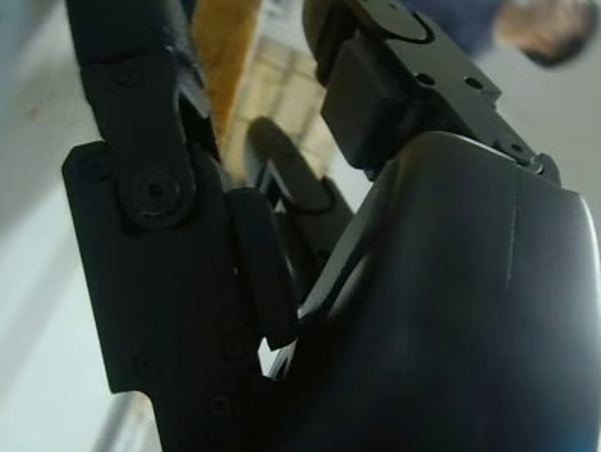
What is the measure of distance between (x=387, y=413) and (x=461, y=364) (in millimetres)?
12

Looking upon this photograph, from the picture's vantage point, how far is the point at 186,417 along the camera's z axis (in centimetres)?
7.1

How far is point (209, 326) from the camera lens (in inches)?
2.88

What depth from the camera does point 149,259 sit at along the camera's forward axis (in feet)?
0.243

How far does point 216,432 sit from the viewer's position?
7.1 cm

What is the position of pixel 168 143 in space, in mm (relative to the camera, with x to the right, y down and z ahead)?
(-22, -14, 76)

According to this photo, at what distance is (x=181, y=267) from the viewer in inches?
2.92

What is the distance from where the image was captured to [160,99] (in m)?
0.077

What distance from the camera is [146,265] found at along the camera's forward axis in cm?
7.4

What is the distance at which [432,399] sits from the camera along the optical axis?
5.8cm

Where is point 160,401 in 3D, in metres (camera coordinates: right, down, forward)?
(-0.022, 0.028, 0.071)

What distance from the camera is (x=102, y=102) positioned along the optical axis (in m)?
0.076

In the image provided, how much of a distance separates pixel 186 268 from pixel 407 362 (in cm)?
3.7

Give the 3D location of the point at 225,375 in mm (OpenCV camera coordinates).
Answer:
(-12, 24, 72)
